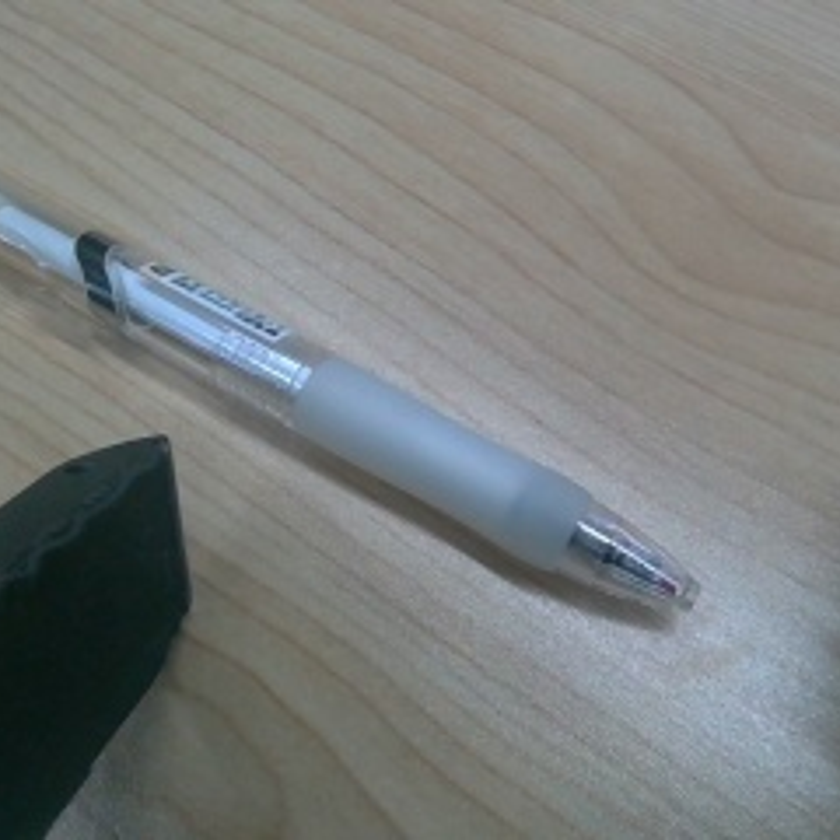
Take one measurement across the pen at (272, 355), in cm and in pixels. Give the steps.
Physical size ≈ 1.1 cm
Opposite edges: (249, 400), (286, 329)
Size in pixels = sqrt((286 - 249)^2 + (400 - 329)^2) = 80 px
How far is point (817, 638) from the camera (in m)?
0.094
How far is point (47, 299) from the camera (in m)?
0.117
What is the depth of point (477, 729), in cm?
8.9
